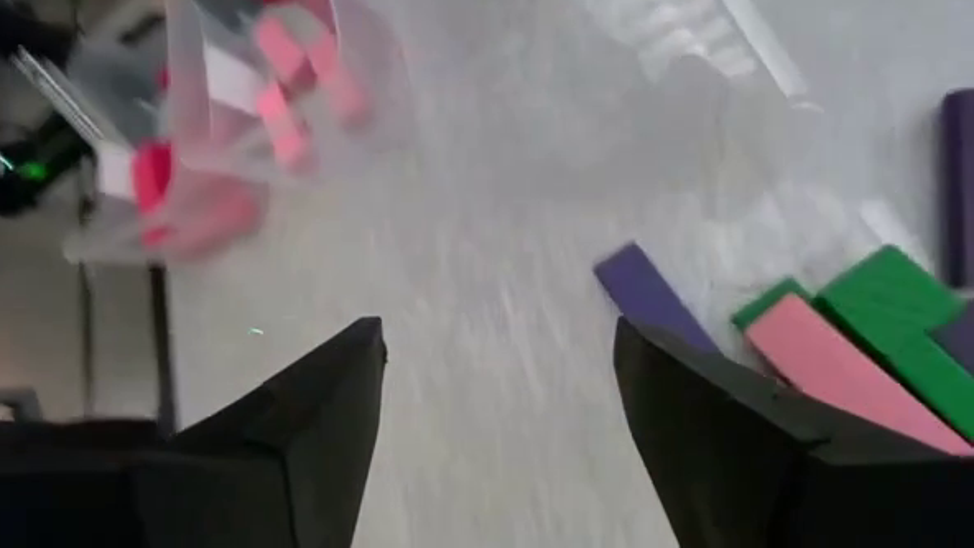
**Question:** If the image were flipped only top to bottom, which side of the purple block near (653, 300) would the pink block near (843, 374) be on, left or right?
**Answer:** right

**Question:** Someone meant to say 'the right one' of the green block near (892, 308) and the purple block near (653, 300), as the camera sees them, but said 'the left one' by mistake. Which did they intend, the green block near (892, 308) or the purple block near (653, 300)?
**Answer:** the green block

**Question:** Pushing it away from the image centre, which direction does the green block near (892, 308) go: right or left?
**Answer:** right

**Question:** After turning this image 90 degrees to the right, is the pink block near (843, 374) in the top or bottom half?
**Answer:** bottom

